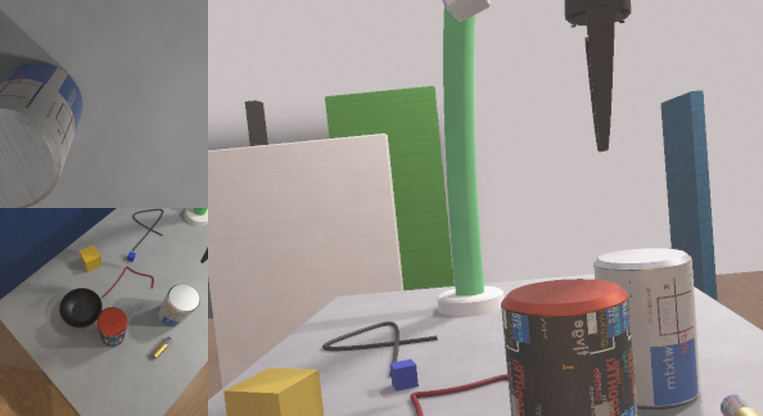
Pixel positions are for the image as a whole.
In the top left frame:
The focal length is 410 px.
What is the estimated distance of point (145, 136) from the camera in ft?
1.218

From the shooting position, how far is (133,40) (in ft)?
1.114

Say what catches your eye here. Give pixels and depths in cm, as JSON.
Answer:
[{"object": "can", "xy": [16, 138], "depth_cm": 25.8}]

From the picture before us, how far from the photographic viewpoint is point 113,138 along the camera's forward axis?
1.229ft

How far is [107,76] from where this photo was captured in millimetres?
353

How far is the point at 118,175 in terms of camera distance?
389 mm

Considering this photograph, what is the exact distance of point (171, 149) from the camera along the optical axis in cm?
37.4

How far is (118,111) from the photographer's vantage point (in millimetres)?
364

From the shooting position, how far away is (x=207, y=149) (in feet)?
1.217
